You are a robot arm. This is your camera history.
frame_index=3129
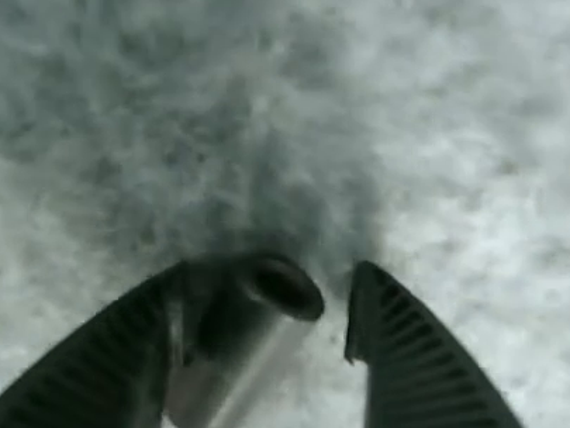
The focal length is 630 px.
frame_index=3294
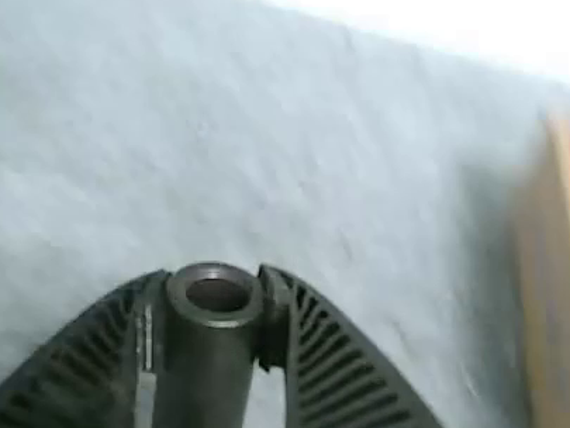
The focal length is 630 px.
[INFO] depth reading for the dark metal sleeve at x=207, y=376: 117 mm.
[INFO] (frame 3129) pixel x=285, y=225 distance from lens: 114 mm.
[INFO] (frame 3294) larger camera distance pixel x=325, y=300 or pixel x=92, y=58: Pixel x=92, y=58.
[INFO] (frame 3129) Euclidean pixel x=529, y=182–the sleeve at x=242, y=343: 57 mm.
